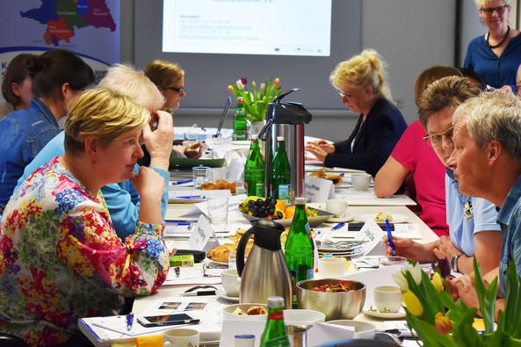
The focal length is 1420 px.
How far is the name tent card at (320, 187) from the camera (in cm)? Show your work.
Opposite edges: (303, 190), (334, 190)
True span ≈ 12.0 cm
Span in pixels = 334 − 303 = 31 px
Depth = focal length × true span ÷ span in pixels = 1420 × 12.0 ÷ 31 = 549.7 cm
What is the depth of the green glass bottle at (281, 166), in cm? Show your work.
Opposite edges: (280, 136), (280, 200)
True span ≈ 23.6 cm
Span in pixels = 200 − 136 = 64 px
Depth = focal length × true span ÷ span in pixels = 1420 × 23.6 ÷ 64 = 523.6 cm
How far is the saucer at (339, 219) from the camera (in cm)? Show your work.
Opposite edges: (326, 220), (354, 218)
True span ≈ 9.8 cm
Span in pixels = √((354 − 326)² + (220 − 218)²) = 28 px
Depth = focal length × true span ÷ span in pixels = 1420 × 9.8 ÷ 28 = 497.0 cm
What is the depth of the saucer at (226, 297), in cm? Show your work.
Opposite edges: (216, 292), (238, 301)
True span ≈ 6.7 cm
Span in pixels = √((238 − 216)² + (301 − 292)²) = 24 px
Depth = focal length × true span ÷ span in pixels = 1420 × 6.7 ÷ 24 = 396.4 cm
